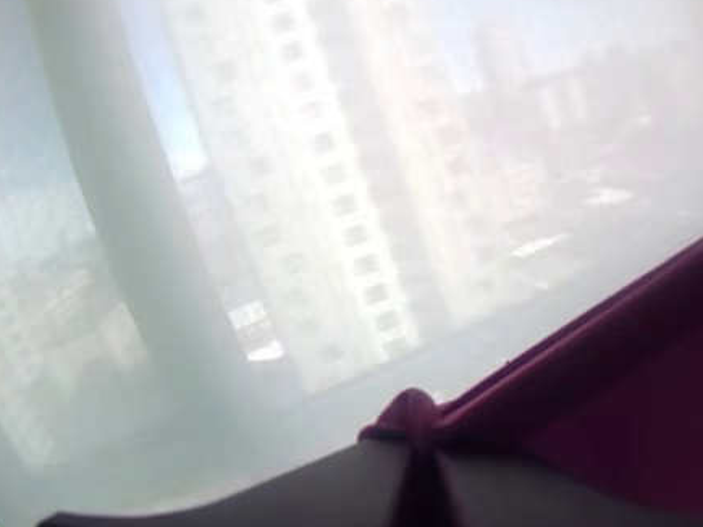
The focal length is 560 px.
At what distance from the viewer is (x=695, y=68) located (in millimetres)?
907

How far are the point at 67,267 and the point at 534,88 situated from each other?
79.3cm

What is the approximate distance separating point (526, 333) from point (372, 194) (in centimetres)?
36.5

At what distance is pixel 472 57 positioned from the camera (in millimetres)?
827

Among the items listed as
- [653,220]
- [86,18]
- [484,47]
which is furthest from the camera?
[653,220]

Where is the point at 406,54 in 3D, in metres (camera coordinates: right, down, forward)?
(0.078, -0.321, 0.809)

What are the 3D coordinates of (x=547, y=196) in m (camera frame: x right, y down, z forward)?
(0.327, -0.116, 0.895)

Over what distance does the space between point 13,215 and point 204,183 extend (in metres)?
0.312

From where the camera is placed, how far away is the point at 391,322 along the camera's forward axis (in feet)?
2.899

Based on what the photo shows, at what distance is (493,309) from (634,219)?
1.079ft

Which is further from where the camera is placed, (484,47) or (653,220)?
(653,220)

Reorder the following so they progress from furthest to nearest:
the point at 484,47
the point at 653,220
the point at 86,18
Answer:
1. the point at 653,220
2. the point at 484,47
3. the point at 86,18

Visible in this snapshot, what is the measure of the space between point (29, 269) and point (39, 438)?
28.6 centimetres

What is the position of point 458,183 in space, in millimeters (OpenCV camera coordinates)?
(166, -127, 861)

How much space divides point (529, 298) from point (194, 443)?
61.5 cm

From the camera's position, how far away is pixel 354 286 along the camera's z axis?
86.3 cm

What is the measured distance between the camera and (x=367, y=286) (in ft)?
2.843

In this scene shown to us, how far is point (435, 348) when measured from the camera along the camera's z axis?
905 mm

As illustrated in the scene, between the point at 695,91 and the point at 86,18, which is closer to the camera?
the point at 86,18

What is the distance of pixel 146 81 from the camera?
0.750 meters

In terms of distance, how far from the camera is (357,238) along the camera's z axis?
0.850m

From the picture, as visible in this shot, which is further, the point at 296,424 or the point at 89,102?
the point at 296,424

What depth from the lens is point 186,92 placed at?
76.4 centimetres
